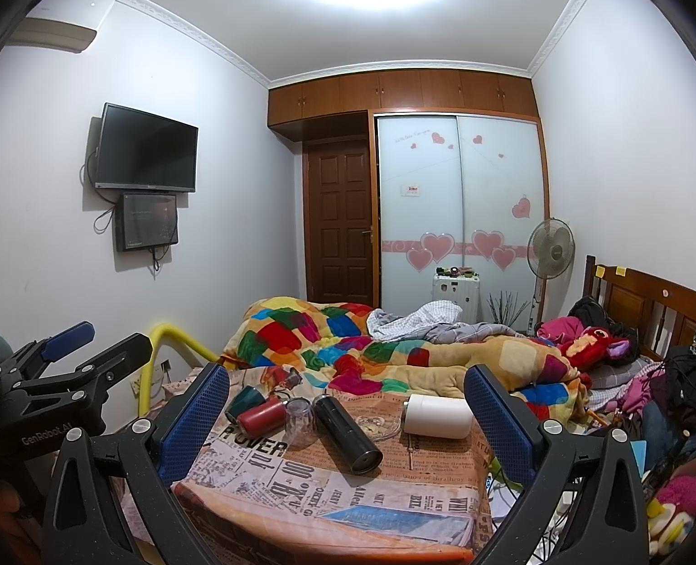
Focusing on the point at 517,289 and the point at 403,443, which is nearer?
the point at 403,443

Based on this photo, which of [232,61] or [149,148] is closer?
[149,148]

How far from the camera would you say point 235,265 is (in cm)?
210.7

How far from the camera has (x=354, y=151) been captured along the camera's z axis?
2.90 metres

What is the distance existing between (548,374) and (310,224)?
2.88m

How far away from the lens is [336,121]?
7.870 ft

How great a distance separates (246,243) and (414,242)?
56.25 inches

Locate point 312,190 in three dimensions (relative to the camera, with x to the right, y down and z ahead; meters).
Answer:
(-0.401, -1.057, 3.098)

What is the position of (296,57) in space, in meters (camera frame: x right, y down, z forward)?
(-0.439, -1.985, 1.850)

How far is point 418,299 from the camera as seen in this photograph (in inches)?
94.23

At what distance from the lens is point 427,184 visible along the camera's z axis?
2.21 meters

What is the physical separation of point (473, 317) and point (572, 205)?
1.18 m

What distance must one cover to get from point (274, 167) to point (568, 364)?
2855 mm

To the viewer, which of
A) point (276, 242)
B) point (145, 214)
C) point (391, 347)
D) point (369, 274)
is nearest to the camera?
point (391, 347)

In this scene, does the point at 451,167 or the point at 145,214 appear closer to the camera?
the point at 145,214

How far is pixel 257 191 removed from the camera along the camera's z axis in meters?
2.37

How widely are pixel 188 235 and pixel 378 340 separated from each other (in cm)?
133.8

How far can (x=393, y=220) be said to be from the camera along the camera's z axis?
92.43 inches

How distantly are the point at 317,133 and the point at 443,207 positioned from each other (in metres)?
1.60

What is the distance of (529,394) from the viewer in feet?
2.18

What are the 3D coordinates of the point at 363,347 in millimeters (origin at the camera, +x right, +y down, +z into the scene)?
(63, 260, 1103)

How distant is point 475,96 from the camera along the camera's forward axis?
1891 millimetres

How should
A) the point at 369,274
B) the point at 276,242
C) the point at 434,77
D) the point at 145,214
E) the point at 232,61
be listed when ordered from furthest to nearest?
the point at 369,274, the point at 276,242, the point at 434,77, the point at 232,61, the point at 145,214
